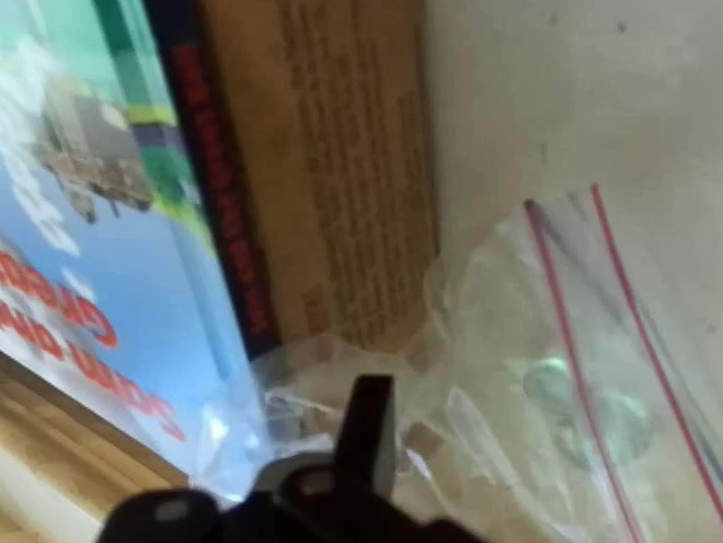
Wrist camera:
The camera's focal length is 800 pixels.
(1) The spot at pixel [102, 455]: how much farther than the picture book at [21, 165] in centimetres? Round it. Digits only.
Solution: 13
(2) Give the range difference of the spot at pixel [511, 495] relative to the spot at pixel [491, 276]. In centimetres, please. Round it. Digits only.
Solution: 3
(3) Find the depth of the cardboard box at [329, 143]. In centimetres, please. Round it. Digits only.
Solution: 15
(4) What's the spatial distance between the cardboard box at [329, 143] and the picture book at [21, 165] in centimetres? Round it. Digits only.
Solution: 7
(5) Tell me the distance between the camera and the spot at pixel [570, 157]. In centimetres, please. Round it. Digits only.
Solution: 16
